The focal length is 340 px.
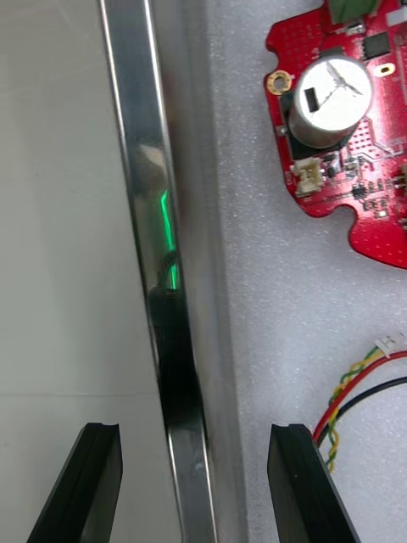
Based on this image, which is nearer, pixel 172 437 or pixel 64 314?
pixel 172 437

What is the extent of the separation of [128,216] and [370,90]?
75 millimetres

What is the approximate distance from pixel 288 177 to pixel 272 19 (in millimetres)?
42

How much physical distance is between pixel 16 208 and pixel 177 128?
63 mm

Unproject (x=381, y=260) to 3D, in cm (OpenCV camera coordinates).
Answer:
(4.8, -0.3, 8.6)

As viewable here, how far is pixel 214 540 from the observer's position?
0.102 m

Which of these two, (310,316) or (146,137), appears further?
(310,316)

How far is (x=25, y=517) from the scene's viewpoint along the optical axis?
0.517 ft

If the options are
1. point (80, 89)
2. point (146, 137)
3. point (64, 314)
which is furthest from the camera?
point (64, 314)

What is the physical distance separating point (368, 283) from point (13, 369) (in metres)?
0.135

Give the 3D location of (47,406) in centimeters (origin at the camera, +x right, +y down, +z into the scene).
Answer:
(-6.2, 5.6, 13.7)

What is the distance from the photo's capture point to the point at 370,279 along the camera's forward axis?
3.95 inches

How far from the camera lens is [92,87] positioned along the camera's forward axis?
10.2 centimetres

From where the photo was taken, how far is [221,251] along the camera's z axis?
10.3cm

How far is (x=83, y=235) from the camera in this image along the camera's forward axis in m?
0.115

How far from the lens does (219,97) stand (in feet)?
0.299

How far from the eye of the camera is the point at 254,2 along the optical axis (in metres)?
0.086

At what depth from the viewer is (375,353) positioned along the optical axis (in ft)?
0.348

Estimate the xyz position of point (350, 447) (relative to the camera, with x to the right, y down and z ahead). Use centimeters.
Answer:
(5.4, 6.2, 11.6)

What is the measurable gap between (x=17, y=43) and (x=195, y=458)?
0.134 meters

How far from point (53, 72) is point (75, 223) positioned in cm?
4.7

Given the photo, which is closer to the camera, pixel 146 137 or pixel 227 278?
pixel 146 137

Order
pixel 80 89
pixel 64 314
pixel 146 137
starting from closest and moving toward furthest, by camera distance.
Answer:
pixel 146 137 → pixel 80 89 → pixel 64 314
